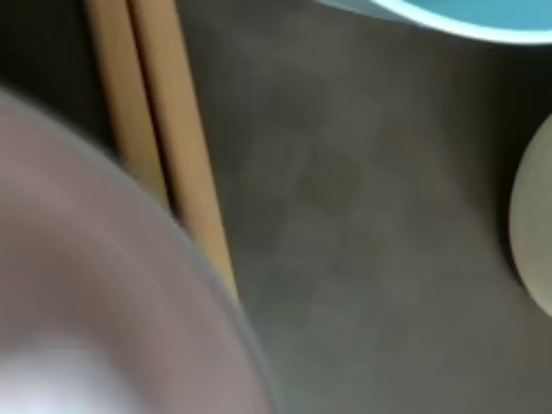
**camera to point (355, 116) distance pls
Answer in centimetres. A rough figure will do.**
~15 centimetres.

**Looking at this photo, what's the depth of point (450, 12), in centimetres? A rough figure will do.**
~11 centimetres.

**Could you tell me how far apart point (341, 192) and point (450, 12) really are, in centimetres? A rough figure will do.**
~5 centimetres.

**How much greater is the camera distance to point (508, 350) than to point (30, 36), in centimetres? A rough figure will do.**
~4 centimetres.

**am i right that point (30, 375) is further from camera than point (341, 192)
(Y/N)**
N.

